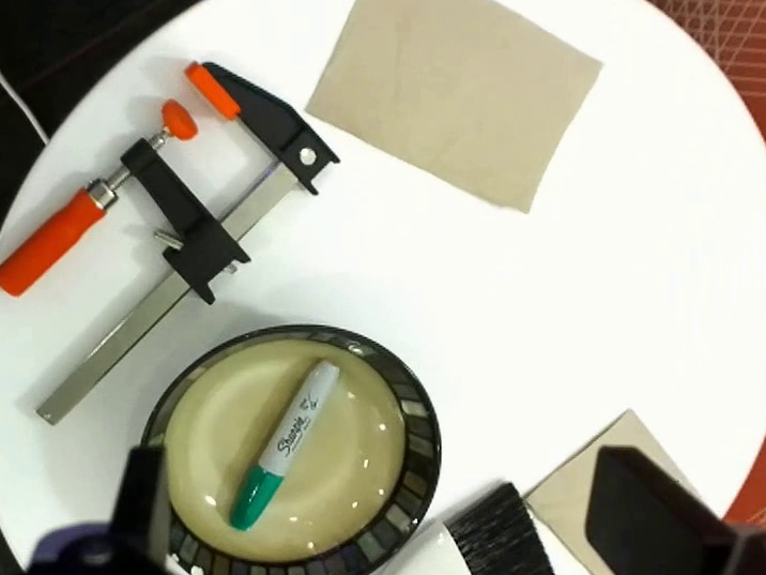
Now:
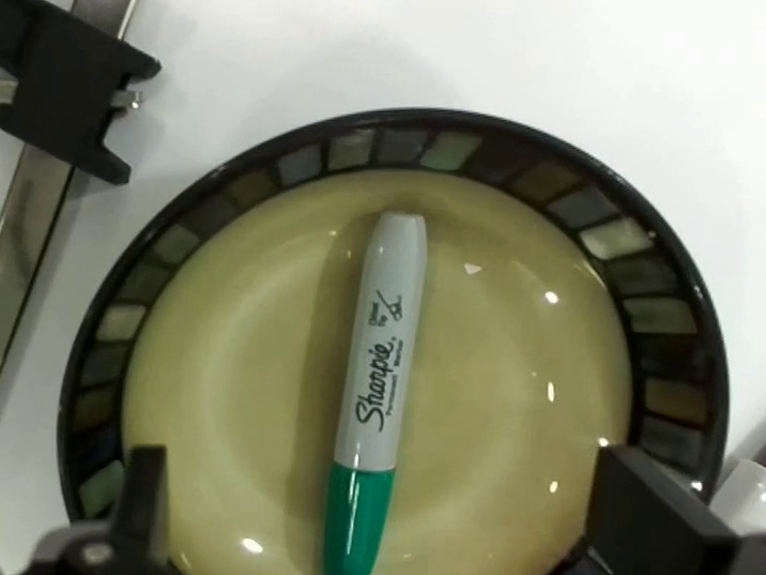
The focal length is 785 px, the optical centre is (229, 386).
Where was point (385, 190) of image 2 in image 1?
[328, 351]
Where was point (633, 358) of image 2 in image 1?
[405, 459]
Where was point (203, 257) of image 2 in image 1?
[239, 354]
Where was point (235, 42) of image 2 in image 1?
[283, 256]
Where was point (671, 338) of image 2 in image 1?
[422, 457]
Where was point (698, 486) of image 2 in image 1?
[412, 524]
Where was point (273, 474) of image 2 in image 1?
[225, 461]
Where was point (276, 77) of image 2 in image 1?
[295, 277]
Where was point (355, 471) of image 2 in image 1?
[266, 472]
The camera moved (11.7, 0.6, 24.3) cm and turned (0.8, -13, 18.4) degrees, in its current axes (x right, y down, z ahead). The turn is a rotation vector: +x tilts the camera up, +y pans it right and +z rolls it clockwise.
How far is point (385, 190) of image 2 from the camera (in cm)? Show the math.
Same point in image 1: (328, 351)
Lens distortion: small
Without the rotation = (328, 351) rotated by (-0.8, 13, -18.4) degrees = (499, 300)
Parallax in x = 499 - 385 = 114 px
Pixels from centre = 499 - 229 = 270 px
Depth = (focal length · move right - pixels from centre · move ahead) / parallax = (785 · 11.7 - 270 · 24.3) / 114 = (9184.5 - 6561) / 114 = 2623.5 / 114 = 23.0 cm
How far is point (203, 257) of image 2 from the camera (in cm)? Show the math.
Same point in image 1: (239, 354)
Lens distortion: small
Without the rotation = (239, 354) rotated by (-0.8, 13, -18.4) degrees = (408, 334)
Parallax in x = 408 - 203 = 205 px
Pixels from centre = 408 - 229 = 179 px
Depth = (focal length · move right - pixels from centre · move ahead) / parallax = (785 · 11.7 - 179 · 24.3) / 205 = (9184.5 - 4349.7) / 205 = 4834.8 / 205 = 23.6 cm
